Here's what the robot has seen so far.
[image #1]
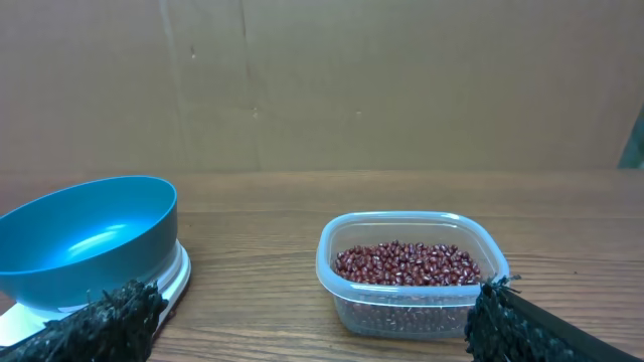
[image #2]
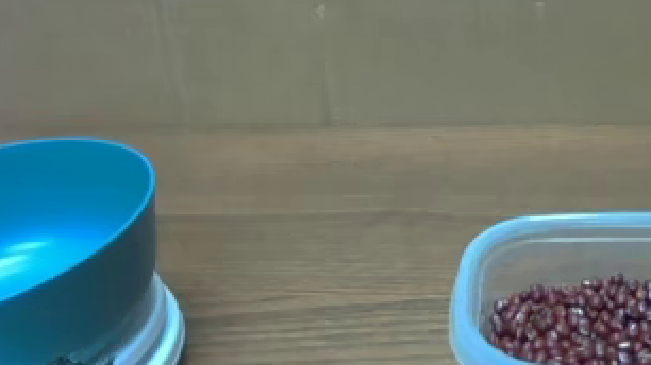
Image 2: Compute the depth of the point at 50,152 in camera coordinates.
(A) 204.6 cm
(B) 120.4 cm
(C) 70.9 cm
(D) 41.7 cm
(D)

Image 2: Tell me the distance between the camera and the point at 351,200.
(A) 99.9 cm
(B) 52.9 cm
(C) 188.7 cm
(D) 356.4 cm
(B)

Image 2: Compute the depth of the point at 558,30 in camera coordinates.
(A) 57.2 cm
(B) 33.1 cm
(A)

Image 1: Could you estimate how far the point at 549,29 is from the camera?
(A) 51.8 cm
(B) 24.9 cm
(A)

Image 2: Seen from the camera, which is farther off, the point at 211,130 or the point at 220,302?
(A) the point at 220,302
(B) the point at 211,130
(B)

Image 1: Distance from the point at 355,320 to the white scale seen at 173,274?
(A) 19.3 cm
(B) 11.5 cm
(A)

